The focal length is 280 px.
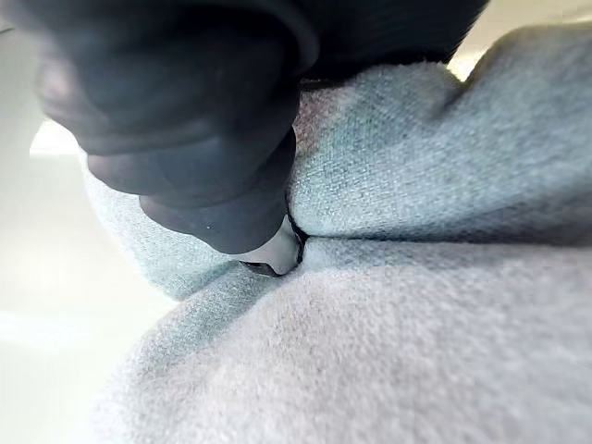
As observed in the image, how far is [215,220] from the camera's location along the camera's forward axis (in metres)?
0.07

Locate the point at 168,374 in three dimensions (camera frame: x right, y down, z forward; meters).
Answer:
(-0.037, 0.044, 0.086)

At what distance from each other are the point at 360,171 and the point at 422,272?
0.102 ft

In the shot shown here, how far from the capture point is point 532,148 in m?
0.06

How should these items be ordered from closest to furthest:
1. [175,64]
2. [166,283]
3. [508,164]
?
[175,64]
[508,164]
[166,283]

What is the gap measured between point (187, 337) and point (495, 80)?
113 millimetres

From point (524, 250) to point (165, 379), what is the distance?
10.3cm

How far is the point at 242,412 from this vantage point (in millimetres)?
74

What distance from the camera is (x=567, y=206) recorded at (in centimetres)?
6.3

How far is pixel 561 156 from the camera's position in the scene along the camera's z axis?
0.202ft

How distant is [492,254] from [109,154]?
0.09m

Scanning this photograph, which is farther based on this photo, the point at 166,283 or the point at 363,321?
the point at 166,283

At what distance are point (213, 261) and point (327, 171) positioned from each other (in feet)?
0.18

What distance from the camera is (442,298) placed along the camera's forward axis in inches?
2.65

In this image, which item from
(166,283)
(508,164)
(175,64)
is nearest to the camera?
(175,64)

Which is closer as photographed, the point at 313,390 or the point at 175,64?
the point at 175,64

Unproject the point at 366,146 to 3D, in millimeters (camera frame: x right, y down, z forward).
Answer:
(19, -21, 70)

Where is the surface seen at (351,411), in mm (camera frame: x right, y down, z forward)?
(14, 40, 63)

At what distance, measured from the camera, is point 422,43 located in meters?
0.07

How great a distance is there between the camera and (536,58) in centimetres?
6.2

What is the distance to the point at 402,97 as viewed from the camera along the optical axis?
0.07 m

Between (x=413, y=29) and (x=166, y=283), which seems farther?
(x=166, y=283)

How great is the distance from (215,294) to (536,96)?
10.6 centimetres
